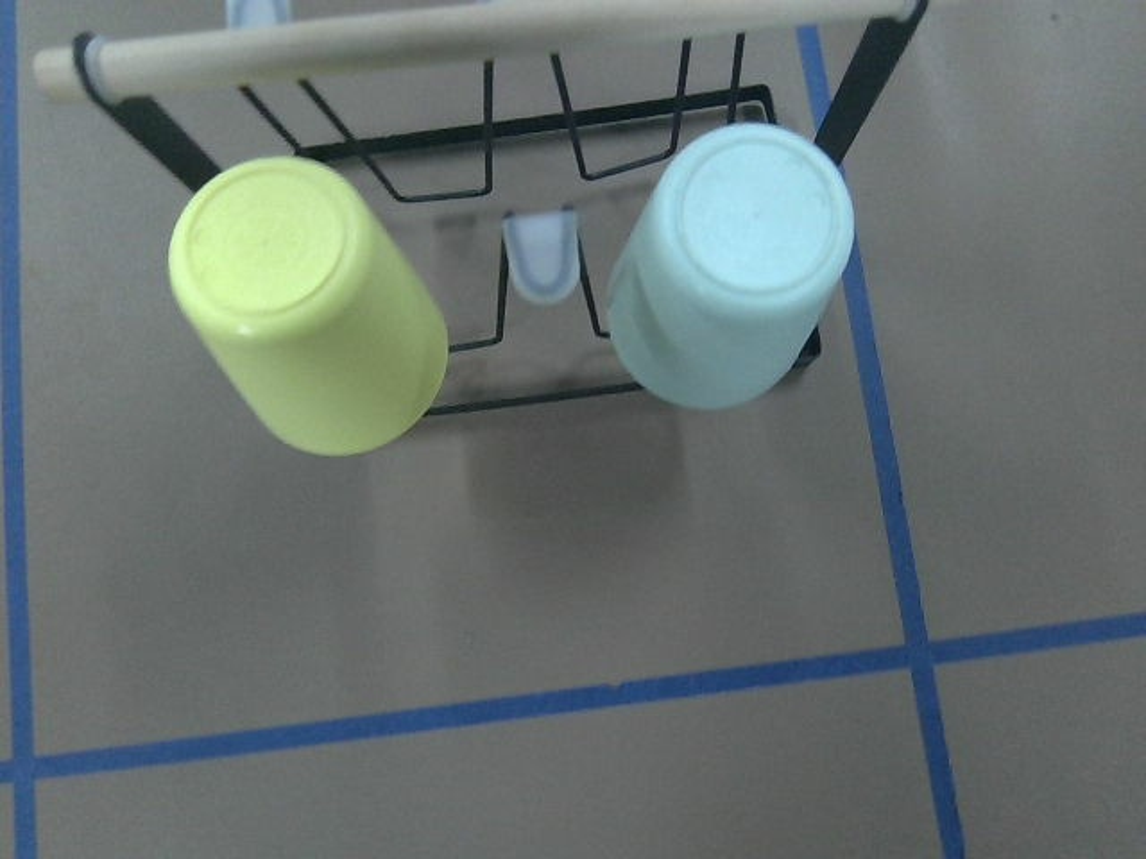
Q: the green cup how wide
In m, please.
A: 0.059
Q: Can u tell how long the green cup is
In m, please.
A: 0.092
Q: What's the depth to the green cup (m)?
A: 0.215
